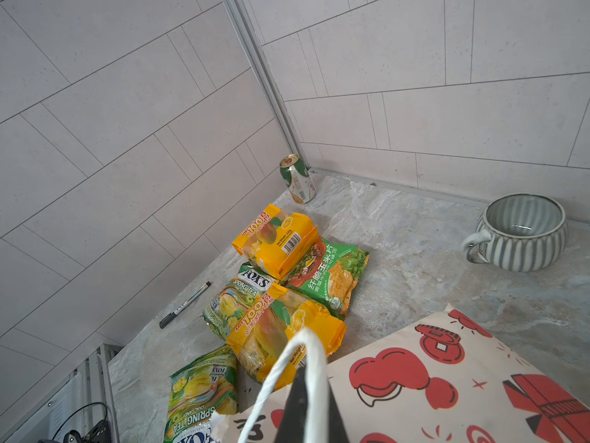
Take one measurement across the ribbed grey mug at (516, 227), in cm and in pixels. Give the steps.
Physical span ≈ 11.0 cm
Edge pixels: (508, 270), (524, 193)
Span in pixels = √((524 - 508)² + (270 - 193)²) = 79 px
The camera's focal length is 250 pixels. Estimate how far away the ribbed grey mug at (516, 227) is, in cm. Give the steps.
Distance = focal length × physical span / span in pixels = 250 × 11.0 / 79 = 34.8 cm
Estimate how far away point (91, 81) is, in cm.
49.1
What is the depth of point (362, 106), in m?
0.548
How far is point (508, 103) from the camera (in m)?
0.369
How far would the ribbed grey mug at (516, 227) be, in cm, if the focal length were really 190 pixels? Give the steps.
Distance = focal length × physical span / span in pixels = 190 × 11.0 / 79 = 26.5 cm
